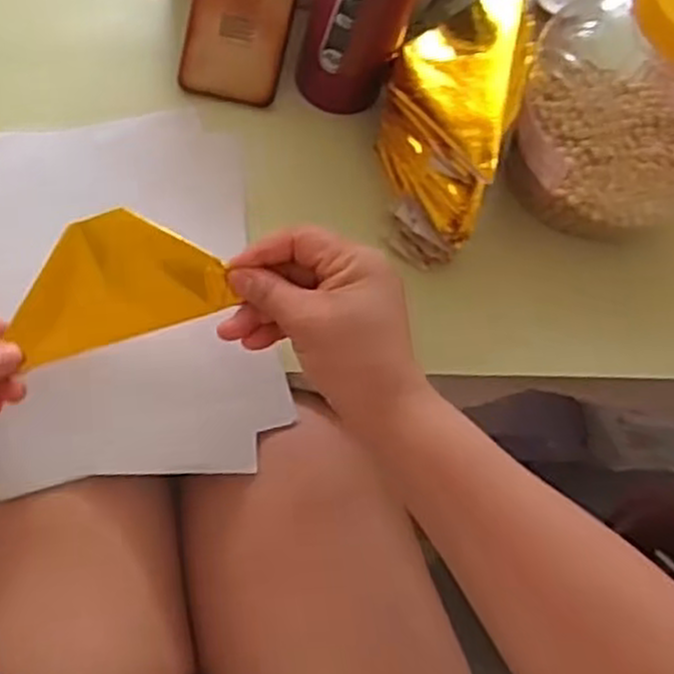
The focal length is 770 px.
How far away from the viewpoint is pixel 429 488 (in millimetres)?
415

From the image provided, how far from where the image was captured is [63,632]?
17.38 inches

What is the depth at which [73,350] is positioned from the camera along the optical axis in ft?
1.479

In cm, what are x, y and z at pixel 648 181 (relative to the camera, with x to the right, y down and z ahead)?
(20.0, -10.7, 55.2)

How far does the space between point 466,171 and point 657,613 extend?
25.5cm

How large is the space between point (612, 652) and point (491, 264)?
270 mm

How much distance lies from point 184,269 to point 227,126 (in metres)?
0.168

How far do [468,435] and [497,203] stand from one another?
0.758 feet

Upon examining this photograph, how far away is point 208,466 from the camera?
1.592 ft

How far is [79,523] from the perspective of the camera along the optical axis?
45.7 cm

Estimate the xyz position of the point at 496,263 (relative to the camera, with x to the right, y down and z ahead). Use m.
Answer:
(0.108, -0.056, 0.581)

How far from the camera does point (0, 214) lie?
1.619 feet

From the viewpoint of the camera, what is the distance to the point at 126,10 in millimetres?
588

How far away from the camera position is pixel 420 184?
1.729ft

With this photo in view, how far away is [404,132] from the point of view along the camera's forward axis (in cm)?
53.4

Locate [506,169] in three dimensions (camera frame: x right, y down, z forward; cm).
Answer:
(11.8, -12.5, 58.4)

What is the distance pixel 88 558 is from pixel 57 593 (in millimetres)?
25

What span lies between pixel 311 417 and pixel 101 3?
14.89 inches
